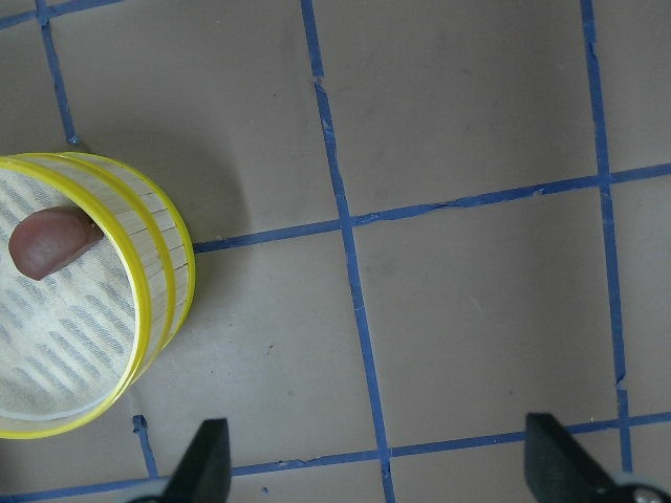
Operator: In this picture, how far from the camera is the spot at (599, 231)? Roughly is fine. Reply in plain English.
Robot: The camera is 445 mm from the spot at (599, 231).
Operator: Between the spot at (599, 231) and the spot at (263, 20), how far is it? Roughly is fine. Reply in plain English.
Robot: About 358 mm, straight-line.
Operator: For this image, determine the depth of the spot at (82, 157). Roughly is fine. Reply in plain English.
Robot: Depth: 418 mm.
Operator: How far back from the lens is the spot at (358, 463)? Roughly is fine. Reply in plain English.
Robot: I'd say 502 mm.
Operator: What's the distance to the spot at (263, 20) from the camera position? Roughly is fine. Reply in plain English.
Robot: Its depth is about 434 mm.
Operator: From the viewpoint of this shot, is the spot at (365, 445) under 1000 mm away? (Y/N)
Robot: Y
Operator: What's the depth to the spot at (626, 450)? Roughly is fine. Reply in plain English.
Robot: About 481 mm.
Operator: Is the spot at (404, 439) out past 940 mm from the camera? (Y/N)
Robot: N
